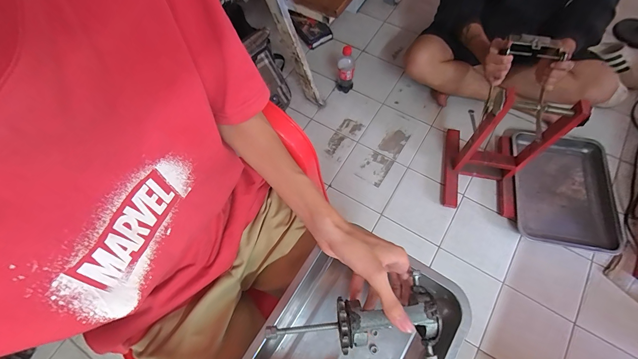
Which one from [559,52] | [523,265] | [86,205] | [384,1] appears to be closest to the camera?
[86,205]

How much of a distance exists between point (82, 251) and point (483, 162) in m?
1.034

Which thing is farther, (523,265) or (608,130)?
(608,130)

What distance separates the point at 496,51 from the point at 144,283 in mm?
1008

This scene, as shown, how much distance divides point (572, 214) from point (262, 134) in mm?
1180

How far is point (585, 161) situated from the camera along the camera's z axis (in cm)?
114.6

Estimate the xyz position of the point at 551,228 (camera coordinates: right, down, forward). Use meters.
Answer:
(0.776, 0.163, 1.027)

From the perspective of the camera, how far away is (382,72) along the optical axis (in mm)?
1359

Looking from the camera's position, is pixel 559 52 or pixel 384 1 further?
pixel 384 1

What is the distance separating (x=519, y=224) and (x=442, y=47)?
2.158 feet

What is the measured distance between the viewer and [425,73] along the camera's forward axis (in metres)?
1.114

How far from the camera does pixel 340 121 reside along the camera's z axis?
123.5 cm

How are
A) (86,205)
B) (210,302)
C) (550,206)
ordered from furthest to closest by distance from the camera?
(550,206) > (210,302) > (86,205)

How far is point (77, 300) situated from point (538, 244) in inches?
46.43

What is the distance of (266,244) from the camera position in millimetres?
494

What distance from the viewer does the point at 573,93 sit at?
3.328 feet

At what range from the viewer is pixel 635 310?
0.940 m

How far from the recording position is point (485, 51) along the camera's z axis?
98.1cm

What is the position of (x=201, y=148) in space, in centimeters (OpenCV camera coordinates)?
(-14.7, -3.9, 38.8)

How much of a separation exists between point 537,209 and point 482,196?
0.195 metres

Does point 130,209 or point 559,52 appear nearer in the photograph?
point 130,209

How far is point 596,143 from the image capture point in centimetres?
116.7

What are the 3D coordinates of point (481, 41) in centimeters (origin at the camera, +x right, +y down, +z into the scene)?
(52.2, -44.4, 98.8)
